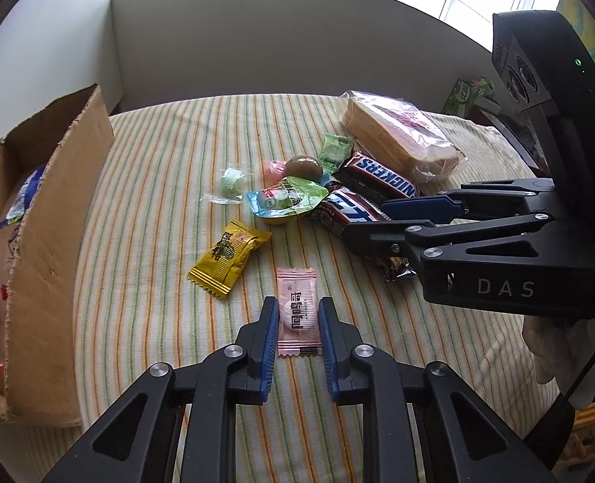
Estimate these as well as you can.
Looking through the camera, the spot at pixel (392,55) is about 55.0 centimeters away.
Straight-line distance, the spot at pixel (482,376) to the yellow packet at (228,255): 18.3 centimeters.
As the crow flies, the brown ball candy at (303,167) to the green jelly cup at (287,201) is 3.9 centimeters.
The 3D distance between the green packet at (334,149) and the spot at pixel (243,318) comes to 15.1 centimeters.
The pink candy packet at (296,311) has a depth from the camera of 12.3 centimeters.
